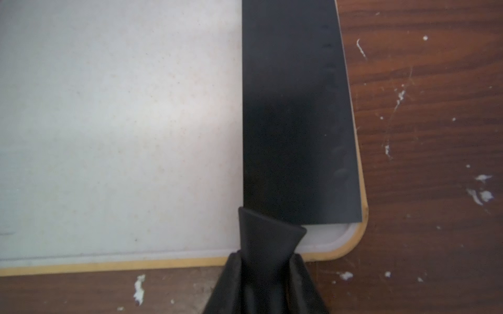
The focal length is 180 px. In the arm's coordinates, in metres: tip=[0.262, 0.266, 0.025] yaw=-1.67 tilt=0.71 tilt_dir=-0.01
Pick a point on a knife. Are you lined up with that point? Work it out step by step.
Knife: pixel (294, 122)
Spot straight below the gripper: (258, 257)
Gap right in the picture ~ 0.022 m
Gap up in the picture ~ 0.072 m
Picture right, in the arm's axes = (cos(yaw), sin(yaw)) = (cos(-1.67), sin(-1.67)) = (-0.099, -0.995)
Picture up, in the arm's axes = (-sin(yaw), cos(yaw)) = (0.995, -0.099)
Move = gap right * picture right + gap up * picture up = 0.022 * (-0.099, -0.995) + 0.072 * (0.995, -0.099) = (0.069, -0.029) m
Target = tip + move = (0.262, 0.266) + (0.069, -0.029) = (0.331, 0.237) m
Length of the move = sqrt(0.069**2 + (-0.029)**2) = 0.075 m
Lined up (within 0.02 m)? 0.075 >= 0.02, so no
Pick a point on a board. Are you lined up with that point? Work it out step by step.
Board: pixel (108, 122)
Spot straight below the gripper: (258, 257)
Gap right in the picture ~ -0.102 m
Gap up in the picture ~ 0.075 m
Picture right, in the arm's axes = (cos(yaw), sin(yaw)) = (cos(-1.67), sin(-1.67)) = (-0.099, -0.995)
Picture up, in the arm's axes = (-sin(yaw), cos(yaw)) = (0.995, -0.099)
Move = gap right * picture right + gap up * picture up = -0.102 * (-0.099, -0.995) + 0.075 * (0.995, -0.099) = (0.085, 0.094) m
Target = tip + move = (0.262, 0.266) + (0.085, 0.094) = (0.347, 0.360) m
Length of the move = sqrt(0.085**2 + 0.094**2) = 0.127 m
Lined up (within 0.02 m)? 0.127 >= 0.02, so no
